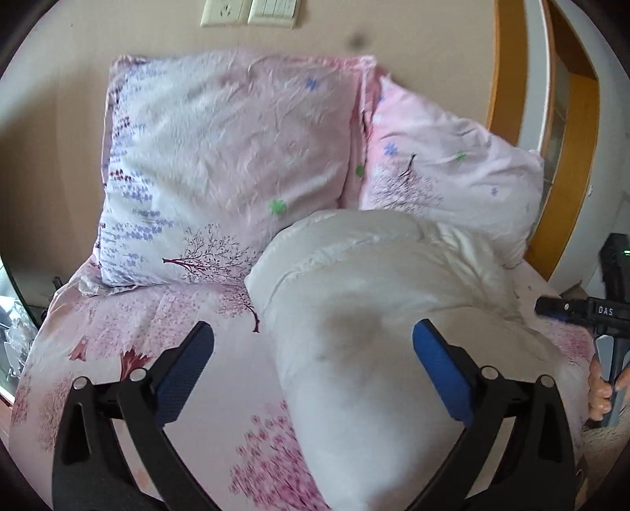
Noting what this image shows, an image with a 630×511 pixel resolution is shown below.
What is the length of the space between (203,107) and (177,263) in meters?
0.22

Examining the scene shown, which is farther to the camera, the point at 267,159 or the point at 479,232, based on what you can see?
the point at 479,232

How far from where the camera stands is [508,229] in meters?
0.39

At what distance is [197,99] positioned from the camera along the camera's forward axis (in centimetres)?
25.6

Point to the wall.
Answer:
(59, 137)

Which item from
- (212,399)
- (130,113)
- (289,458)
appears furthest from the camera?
(130,113)

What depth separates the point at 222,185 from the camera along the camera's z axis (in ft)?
0.97

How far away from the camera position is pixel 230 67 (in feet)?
0.82

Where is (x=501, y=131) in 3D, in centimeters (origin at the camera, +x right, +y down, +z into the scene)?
(51.4, -34.5, 44.0)

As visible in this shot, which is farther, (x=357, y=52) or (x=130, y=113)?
(x=357, y=52)

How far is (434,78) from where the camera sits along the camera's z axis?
0.37m

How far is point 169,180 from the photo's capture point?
276 mm

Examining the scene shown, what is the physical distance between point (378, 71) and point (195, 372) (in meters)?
0.45

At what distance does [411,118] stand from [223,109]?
0.29m

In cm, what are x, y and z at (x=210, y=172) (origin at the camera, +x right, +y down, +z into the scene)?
(-13.7, -11.3, 28.8)

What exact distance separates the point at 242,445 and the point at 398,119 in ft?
1.58

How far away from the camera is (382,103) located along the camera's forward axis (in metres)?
0.34

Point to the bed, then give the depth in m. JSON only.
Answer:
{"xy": [130, 354], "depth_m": 0.217}

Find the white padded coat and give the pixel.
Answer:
[378, 314]

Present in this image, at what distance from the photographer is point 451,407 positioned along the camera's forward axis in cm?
6.7
